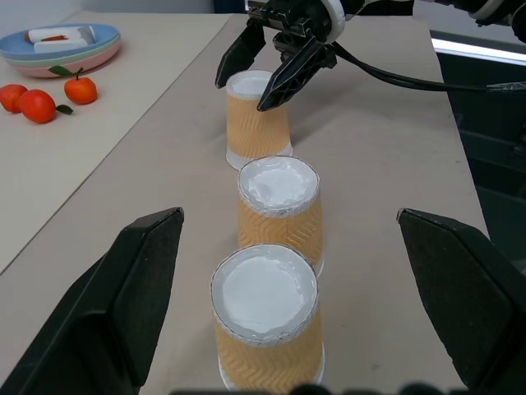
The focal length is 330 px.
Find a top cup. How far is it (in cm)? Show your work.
Pixel: (256, 135)
Endpoints: (227, 122), (286, 114)
Apparent size = sqrt((286 - 227)^2 + (122 - 114)^2) = 60 px
Actual size: about 5.7 cm
Distance from the camera = focal length * actual size / apparent size = 330 * 5.7 / 60 = 31.4 cm
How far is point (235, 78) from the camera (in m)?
0.299
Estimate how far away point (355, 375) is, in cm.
19.2
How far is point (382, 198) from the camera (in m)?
0.293
